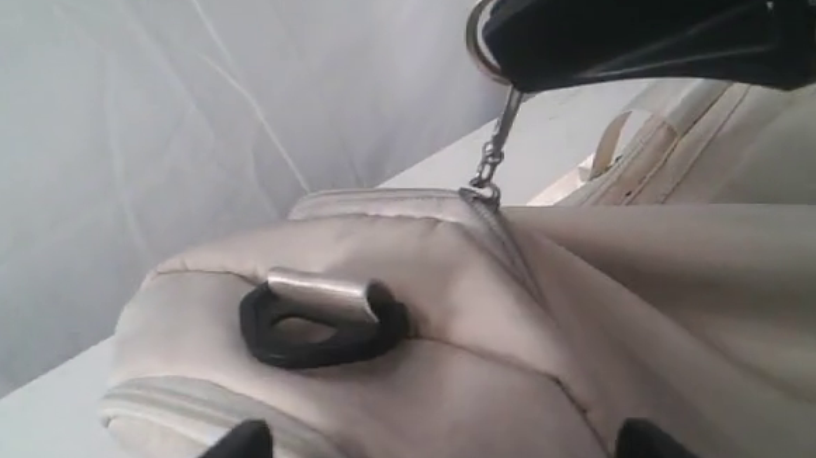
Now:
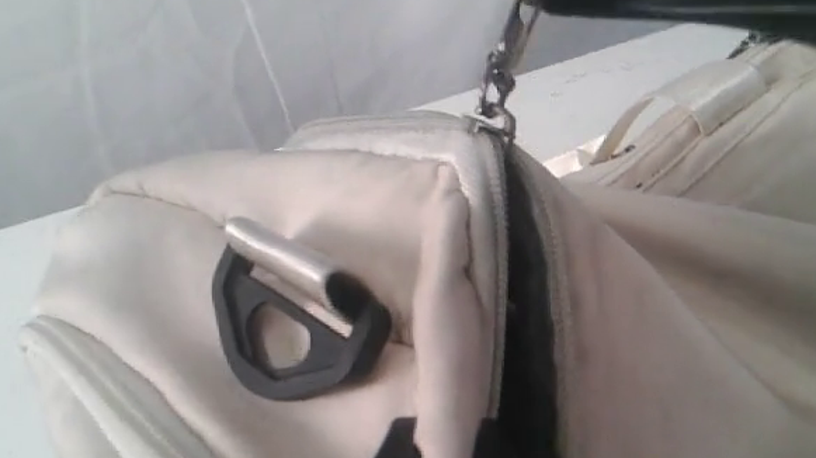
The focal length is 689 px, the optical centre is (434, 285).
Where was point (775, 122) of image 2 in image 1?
[744, 112]
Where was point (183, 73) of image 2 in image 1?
[210, 178]
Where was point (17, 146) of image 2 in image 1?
[77, 275]
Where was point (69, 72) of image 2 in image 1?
[111, 200]
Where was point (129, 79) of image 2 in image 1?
[164, 194]
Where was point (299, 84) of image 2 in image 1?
[315, 164]
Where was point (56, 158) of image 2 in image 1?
[113, 278]
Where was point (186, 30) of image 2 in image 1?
[205, 140]
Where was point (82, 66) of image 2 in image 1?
[121, 193]
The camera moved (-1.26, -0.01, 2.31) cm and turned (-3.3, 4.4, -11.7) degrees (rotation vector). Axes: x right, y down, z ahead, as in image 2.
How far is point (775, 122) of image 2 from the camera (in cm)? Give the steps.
Match in image 1: (744, 112)
Lens distortion: small
With the camera's turn undone = (744, 112) rotated by (3.3, -4.4, 11.7) degrees = (718, 136)
Disparity in x = 718 − 775 = -57 px
Pixels from centre = 718 − 434 = 284 px
Depth = (focal length × move right − pixels from centre × move ahead) / disparity = (689 × (-1.26) − 284 × 2.31) / (-57) = (-868.14 − 656.04) / (-57) = -1524.18 / (-57) = 26.7 cm
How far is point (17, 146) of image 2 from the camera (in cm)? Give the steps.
Match in image 1: (77, 275)
Lens distortion: small
With the camera's turn undone = (77, 275) rotated by (3.3, -4.4, 11.7) degrees = (19, 153)
Disparity in y = 153 − 146 = 7 px, too small to triangulate
Depth ≈ 52.8 cm
